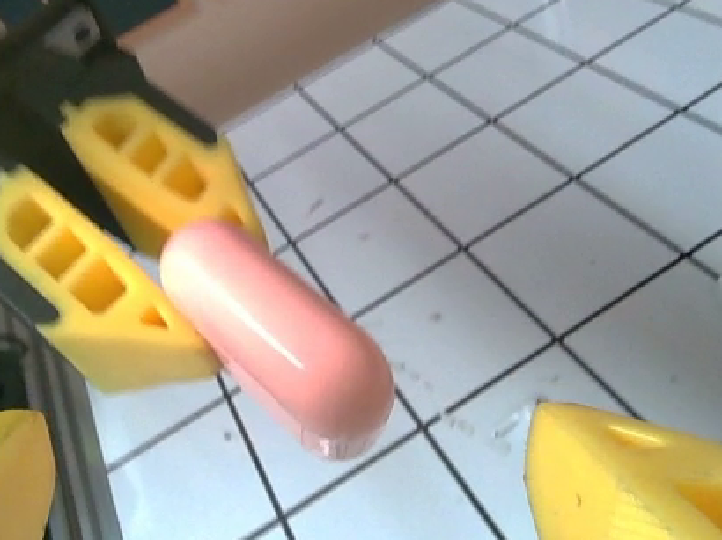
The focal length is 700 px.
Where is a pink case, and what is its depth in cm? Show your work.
Location: (294, 352)
Endpoints: (172, 236), (379, 430)
Size in the image = sqrt((379 - 172)^2 + (430 - 236)^2) = 284 px
Physical size ≈ 5.8 cm
Distance = focal length * physical size / size in the image = 700 * 5.8 / 284 = 14.3 cm
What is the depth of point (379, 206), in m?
0.571
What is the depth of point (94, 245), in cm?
16.1
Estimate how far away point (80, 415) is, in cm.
52.4
